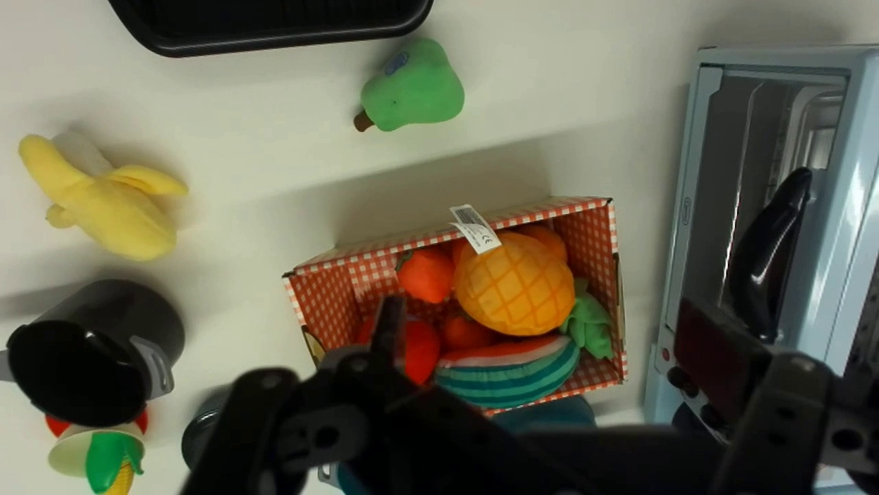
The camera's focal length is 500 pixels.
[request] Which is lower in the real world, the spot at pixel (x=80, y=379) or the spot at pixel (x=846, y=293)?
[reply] spot at pixel (x=80, y=379)
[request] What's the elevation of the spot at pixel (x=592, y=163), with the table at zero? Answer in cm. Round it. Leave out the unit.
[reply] 0
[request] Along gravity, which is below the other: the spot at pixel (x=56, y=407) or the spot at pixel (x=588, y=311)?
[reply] spot at pixel (x=56, y=407)
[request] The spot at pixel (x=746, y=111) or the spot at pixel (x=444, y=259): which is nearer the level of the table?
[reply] spot at pixel (x=444, y=259)
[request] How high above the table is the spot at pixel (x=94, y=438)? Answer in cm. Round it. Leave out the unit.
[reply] 4
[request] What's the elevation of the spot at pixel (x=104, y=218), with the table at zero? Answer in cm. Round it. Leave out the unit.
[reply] 6
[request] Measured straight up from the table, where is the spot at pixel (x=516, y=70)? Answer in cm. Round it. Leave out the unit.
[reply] 0
